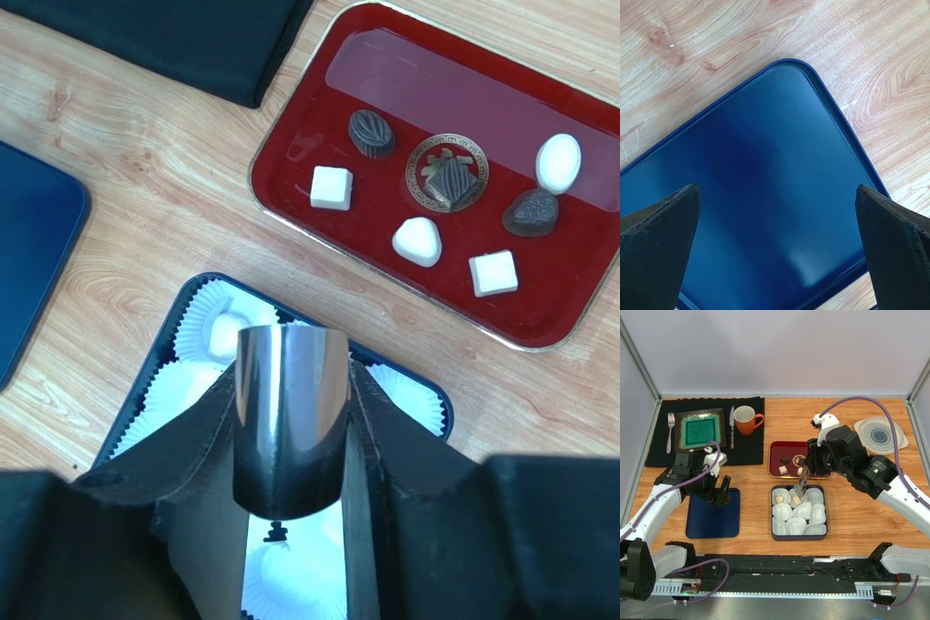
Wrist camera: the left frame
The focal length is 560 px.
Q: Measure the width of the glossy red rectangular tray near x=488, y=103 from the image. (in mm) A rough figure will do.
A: 164 millimetres
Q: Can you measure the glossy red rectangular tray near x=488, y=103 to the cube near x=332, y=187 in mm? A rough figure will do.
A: 122 millimetres
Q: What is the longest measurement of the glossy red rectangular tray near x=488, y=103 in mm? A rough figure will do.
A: 239 millimetres
